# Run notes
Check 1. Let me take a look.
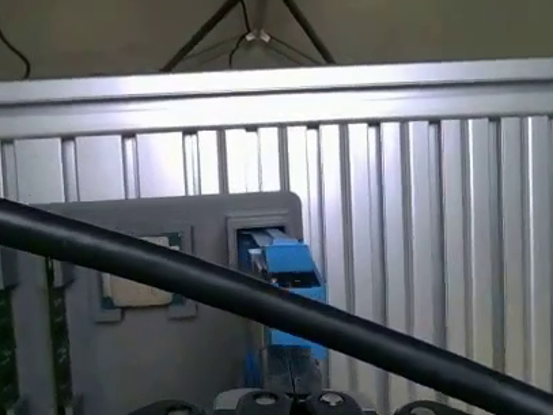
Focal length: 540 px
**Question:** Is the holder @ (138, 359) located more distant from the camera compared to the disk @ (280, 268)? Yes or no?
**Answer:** yes

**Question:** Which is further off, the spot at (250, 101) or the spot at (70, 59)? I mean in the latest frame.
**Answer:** the spot at (70, 59)

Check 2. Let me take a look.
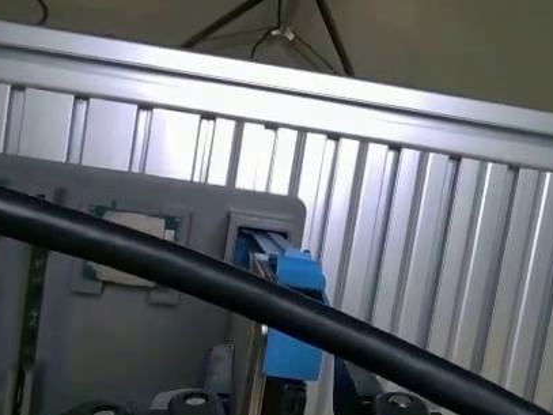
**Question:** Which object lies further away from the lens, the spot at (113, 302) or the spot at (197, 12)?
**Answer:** the spot at (197, 12)

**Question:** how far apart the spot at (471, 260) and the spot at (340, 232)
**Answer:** about 9.0 centimeters

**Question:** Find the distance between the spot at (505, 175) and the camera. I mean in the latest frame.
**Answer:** about 35.6 centimeters

